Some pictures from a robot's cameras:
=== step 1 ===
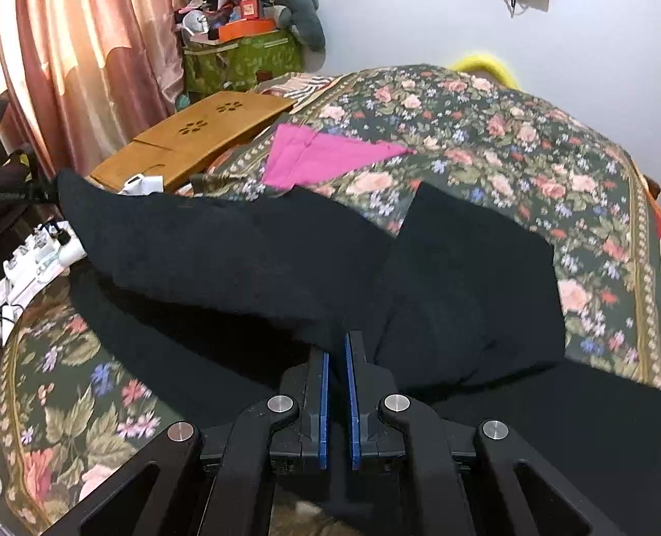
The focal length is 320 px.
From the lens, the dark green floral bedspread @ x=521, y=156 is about 443 mm away.
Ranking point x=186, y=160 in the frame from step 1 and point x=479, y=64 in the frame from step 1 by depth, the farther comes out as point x=479, y=64 in the frame from step 1.
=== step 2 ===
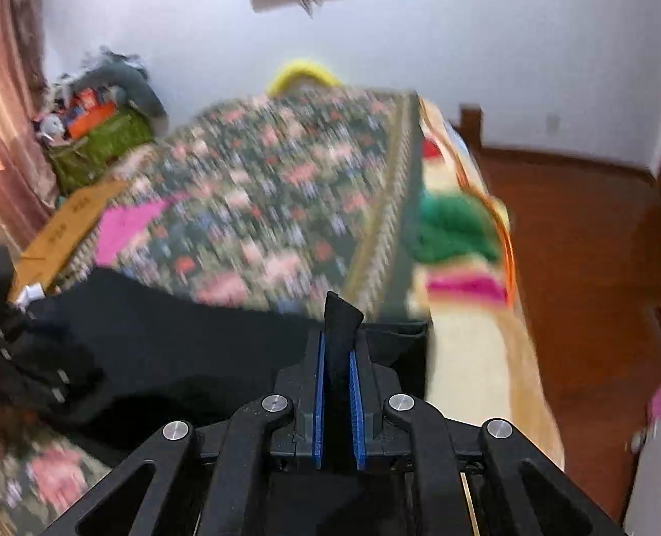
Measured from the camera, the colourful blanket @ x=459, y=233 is 343 mm away.
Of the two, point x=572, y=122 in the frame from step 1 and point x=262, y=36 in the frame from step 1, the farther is point x=262, y=36 in the frame from step 1.
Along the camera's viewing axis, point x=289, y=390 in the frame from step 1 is 85 mm out.
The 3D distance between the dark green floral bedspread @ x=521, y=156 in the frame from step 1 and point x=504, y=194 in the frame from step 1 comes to 161 mm.
